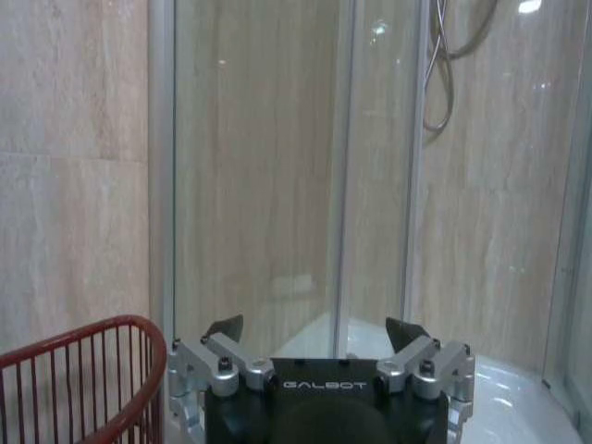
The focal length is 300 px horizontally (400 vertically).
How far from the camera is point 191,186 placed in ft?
1.604

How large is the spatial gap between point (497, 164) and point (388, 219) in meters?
0.351

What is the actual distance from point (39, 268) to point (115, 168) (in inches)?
5.71

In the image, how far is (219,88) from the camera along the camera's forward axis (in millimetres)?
521

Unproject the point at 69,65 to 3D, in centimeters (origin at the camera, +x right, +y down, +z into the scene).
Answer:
(-31.6, -16.7, 42.5)

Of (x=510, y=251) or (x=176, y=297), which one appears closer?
(x=176, y=297)

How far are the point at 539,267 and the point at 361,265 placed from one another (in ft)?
1.731

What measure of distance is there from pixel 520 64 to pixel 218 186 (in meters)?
0.931

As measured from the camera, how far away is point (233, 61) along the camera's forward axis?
539 mm

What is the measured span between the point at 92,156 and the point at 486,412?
1.038 metres

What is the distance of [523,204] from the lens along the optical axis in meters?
0.899

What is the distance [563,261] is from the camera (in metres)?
0.854

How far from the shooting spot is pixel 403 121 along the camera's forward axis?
3.317 feet

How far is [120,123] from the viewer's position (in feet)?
1.600

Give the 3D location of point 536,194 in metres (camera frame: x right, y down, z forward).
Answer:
(0.703, -0.066, 0.881)

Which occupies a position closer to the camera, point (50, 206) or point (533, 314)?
point (50, 206)

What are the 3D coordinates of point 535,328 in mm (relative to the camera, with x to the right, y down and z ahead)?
(705, 231, 891)

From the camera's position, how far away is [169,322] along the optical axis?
1.561 feet

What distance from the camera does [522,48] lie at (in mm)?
893

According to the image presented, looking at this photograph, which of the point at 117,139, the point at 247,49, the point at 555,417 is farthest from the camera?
the point at 555,417

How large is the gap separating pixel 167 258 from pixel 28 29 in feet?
0.903

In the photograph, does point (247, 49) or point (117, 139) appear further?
point (247, 49)

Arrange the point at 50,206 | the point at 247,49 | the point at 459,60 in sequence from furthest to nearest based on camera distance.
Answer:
the point at 459,60 > the point at 247,49 > the point at 50,206
